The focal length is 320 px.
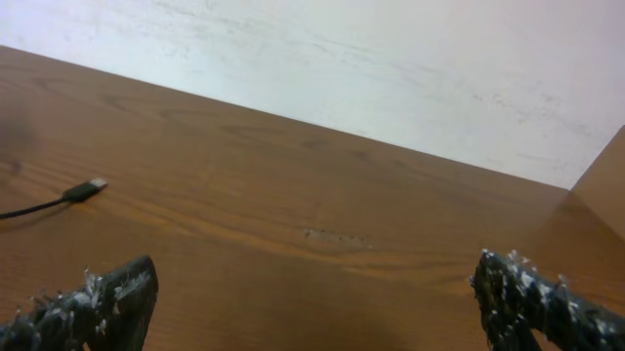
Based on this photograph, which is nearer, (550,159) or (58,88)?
(58,88)

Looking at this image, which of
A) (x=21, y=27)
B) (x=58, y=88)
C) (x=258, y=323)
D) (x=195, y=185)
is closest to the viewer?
(x=258, y=323)

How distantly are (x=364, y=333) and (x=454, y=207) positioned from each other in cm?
27.7

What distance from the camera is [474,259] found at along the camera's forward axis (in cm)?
37.6

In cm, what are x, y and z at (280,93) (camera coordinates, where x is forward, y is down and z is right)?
(56.9, -14.6, -5.2)

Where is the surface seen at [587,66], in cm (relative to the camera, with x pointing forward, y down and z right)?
(51.8, -17.8, 45.8)

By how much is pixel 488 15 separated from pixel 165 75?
549 mm

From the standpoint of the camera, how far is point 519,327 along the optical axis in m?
0.082

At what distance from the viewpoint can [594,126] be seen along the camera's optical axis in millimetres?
566

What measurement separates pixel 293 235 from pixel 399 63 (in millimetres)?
357

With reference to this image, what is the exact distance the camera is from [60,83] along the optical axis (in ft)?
1.658

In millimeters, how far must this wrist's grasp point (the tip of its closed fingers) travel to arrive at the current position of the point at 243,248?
229

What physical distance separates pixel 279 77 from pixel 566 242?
20.32 inches

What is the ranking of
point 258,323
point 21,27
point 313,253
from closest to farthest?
point 258,323, point 313,253, point 21,27

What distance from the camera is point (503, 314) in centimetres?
8.3

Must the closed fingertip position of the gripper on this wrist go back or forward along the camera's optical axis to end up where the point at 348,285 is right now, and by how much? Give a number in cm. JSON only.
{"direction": "forward", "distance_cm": 20.7}

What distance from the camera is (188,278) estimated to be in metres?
0.270

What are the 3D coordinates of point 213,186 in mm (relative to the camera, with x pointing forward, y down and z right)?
(379, 15, -115)

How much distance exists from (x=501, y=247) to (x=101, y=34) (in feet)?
2.327

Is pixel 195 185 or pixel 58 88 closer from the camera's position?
pixel 195 185

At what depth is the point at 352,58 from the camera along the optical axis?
531mm

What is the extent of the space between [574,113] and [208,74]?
0.653 metres

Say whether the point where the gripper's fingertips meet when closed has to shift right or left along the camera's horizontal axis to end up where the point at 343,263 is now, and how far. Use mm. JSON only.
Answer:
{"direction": "right", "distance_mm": 34}

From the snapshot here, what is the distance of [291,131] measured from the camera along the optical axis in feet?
1.803

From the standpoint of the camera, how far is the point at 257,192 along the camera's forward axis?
0.388 m

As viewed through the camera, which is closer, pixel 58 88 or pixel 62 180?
pixel 62 180

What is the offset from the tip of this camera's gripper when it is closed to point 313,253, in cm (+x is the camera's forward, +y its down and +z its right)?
(23.3, 4.7, 0.5)
